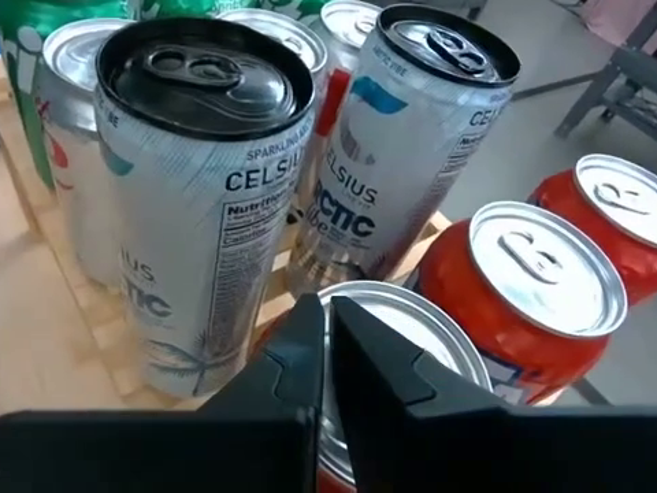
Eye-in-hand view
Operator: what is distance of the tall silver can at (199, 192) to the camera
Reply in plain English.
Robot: Approximately 10 cm.
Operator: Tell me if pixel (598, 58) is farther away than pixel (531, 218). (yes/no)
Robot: Yes
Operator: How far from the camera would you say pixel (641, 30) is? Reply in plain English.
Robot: The camera is 217 cm from pixel (641, 30).
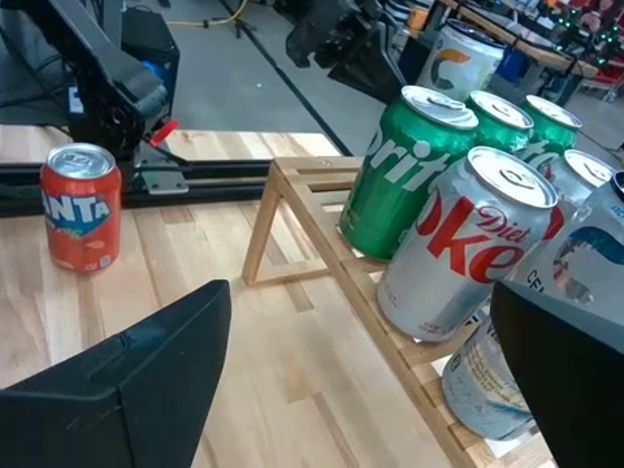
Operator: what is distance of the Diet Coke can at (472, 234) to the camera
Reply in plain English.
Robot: Approximately 22 cm.
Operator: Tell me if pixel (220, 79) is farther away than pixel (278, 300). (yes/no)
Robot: Yes
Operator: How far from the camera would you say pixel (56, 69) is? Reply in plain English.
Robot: The camera is 187 cm from pixel (56, 69).
